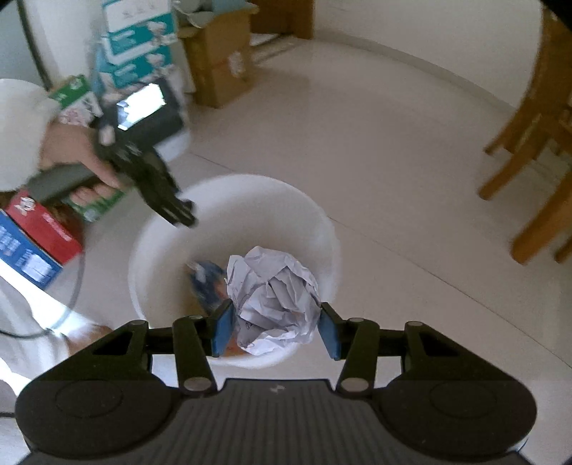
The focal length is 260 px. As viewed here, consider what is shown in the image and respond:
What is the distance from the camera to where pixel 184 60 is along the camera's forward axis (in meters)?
0.67

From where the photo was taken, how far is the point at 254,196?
41.1 centimetres

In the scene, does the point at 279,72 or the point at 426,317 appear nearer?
the point at 426,317

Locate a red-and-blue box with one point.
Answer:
[32,236]

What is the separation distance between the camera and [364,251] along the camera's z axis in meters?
0.62

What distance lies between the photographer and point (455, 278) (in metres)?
0.55

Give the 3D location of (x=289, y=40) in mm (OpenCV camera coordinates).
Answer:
(119, -1486, 1479)

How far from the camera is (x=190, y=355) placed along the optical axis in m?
0.07

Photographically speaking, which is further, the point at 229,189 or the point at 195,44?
the point at 195,44

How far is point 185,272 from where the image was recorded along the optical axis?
406mm

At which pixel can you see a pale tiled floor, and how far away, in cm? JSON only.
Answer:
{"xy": [357, 161], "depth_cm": 78.2}

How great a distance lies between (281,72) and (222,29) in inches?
25.63

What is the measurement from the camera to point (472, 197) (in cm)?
68.8

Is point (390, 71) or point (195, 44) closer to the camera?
point (195, 44)

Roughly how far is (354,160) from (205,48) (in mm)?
610

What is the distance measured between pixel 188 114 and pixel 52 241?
0.77 m

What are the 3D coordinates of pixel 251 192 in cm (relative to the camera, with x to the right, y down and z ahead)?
(-3.3, -8.1, 40.7)

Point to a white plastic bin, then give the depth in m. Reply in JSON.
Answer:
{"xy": [321, 229], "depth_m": 0.345}

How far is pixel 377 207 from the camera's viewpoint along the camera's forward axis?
68.2 centimetres

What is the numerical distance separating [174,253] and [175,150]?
0.55 meters
